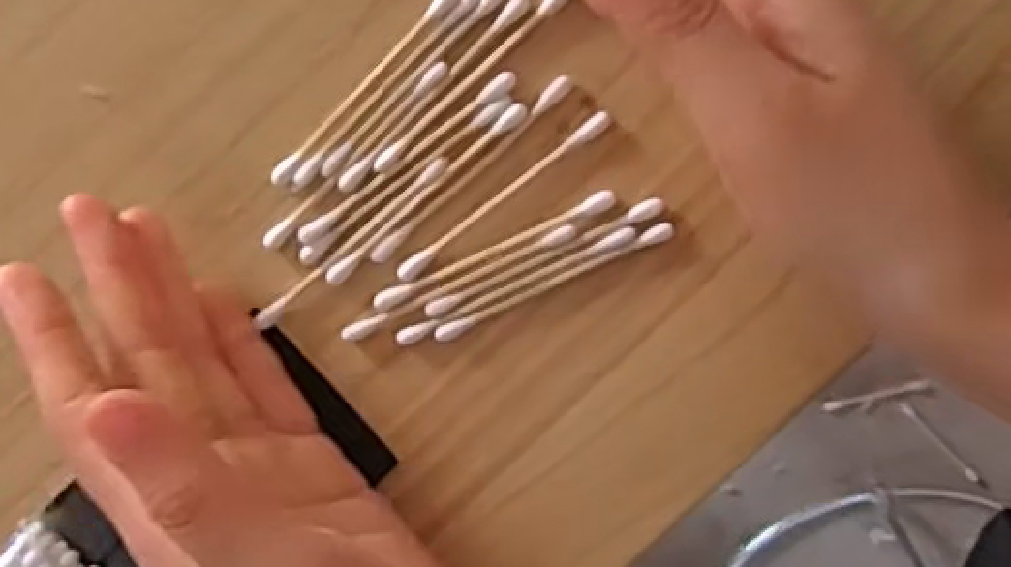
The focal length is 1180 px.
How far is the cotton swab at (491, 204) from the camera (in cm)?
31.0
